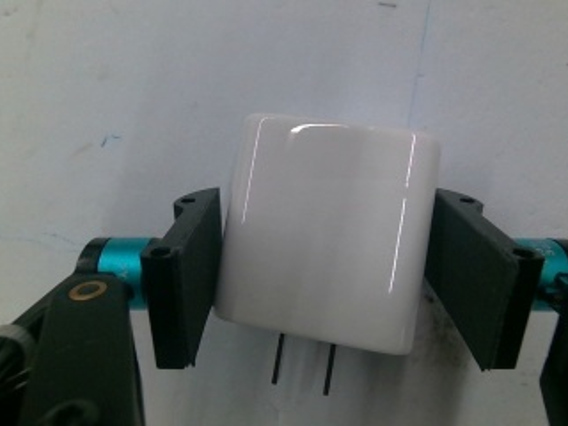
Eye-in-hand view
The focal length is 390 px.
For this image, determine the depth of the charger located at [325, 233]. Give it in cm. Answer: ~8.0cm
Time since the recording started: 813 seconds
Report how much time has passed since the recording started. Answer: 813 seconds
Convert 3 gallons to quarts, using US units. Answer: 3 US gallons is 12 quarts.
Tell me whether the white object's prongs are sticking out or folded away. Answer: The prongs are sticking out.
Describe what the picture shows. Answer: A gripper with black fingers holds a glossy white block with two thin prongs, which looks like a plug-in charger, over a pale, marked surface.
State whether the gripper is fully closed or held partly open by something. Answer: Partly open, around an object
